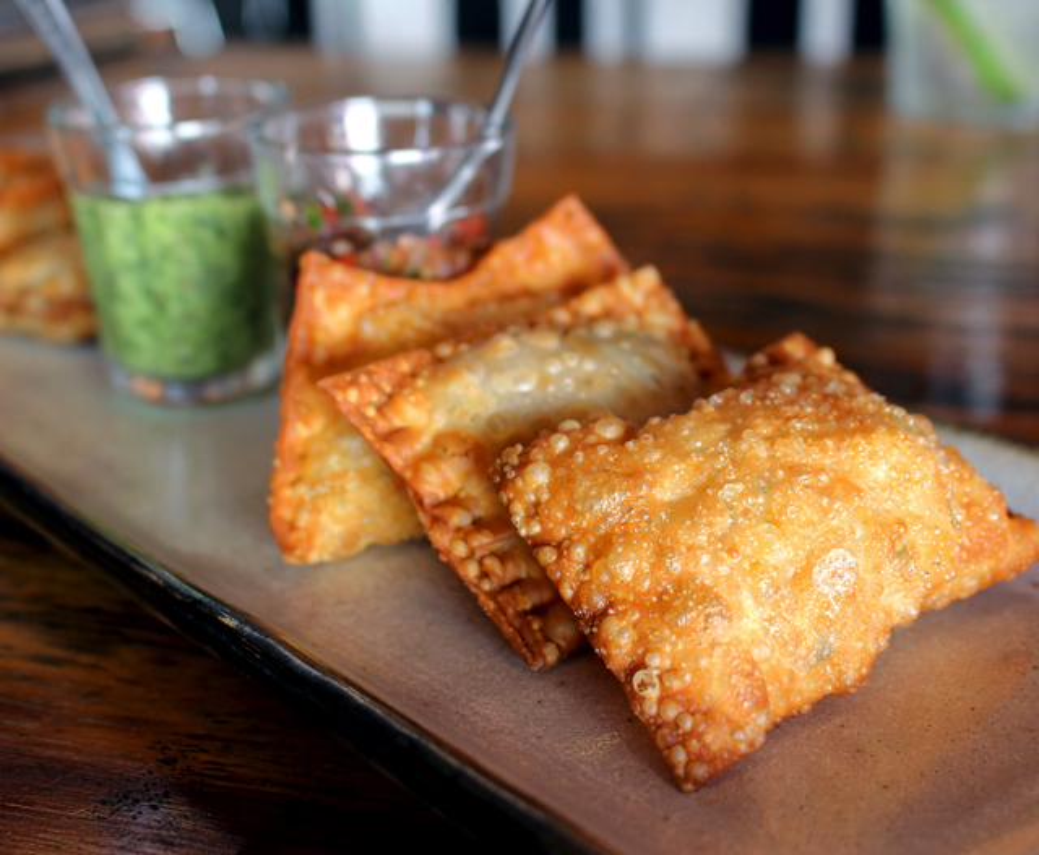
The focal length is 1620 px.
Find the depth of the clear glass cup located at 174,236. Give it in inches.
Approximately 14.9 in
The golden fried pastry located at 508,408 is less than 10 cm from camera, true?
No
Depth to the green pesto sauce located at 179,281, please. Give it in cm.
Approximately 38.5 cm
